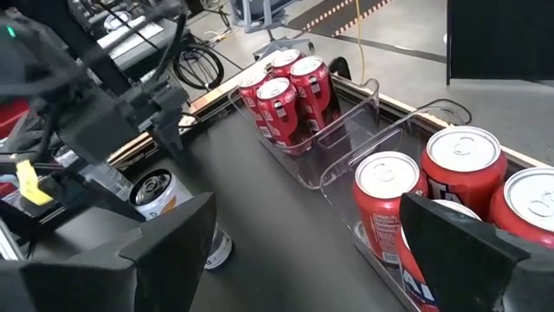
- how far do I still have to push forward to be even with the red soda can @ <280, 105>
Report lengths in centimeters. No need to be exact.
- 33 centimeters
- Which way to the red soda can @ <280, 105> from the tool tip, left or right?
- left
